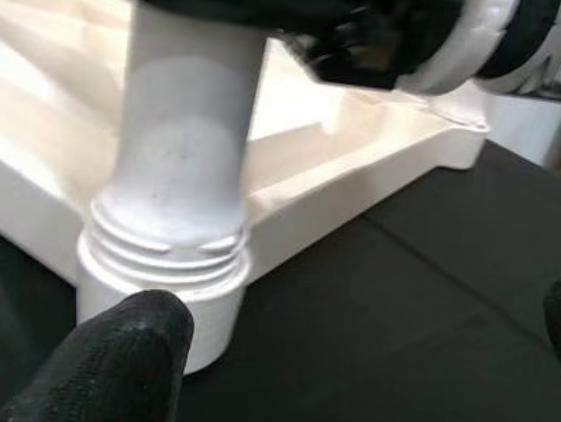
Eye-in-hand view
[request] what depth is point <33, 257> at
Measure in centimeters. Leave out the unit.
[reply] 23.2
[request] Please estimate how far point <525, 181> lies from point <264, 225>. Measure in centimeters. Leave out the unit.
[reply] 32.9
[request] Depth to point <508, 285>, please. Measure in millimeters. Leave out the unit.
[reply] 313
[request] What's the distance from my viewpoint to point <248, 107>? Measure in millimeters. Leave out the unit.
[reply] 167
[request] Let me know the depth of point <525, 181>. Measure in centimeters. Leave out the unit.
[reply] 47.9
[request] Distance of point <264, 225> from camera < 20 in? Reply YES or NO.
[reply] YES.
